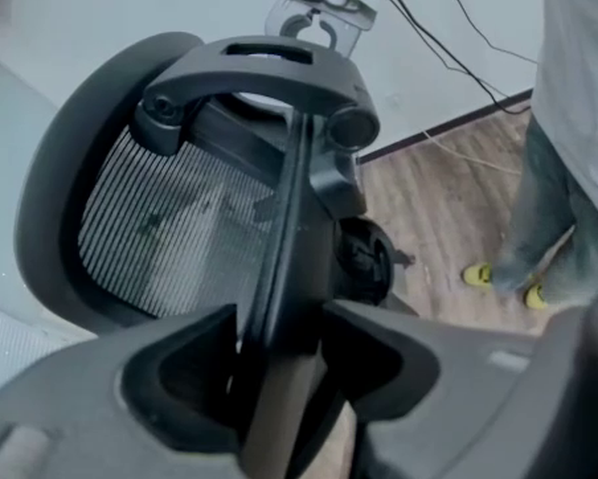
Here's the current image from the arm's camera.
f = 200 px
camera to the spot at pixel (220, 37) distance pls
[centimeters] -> I'd say 56.6 cm.
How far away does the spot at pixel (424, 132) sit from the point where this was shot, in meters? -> I'd say 0.992 m.
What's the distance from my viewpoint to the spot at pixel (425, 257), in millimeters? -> It's about 887 mm away.
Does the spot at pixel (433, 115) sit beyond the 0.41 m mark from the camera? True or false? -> True
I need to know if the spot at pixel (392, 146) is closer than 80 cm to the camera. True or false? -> False
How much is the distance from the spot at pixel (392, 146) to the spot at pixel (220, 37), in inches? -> Looks like 44.1 in.
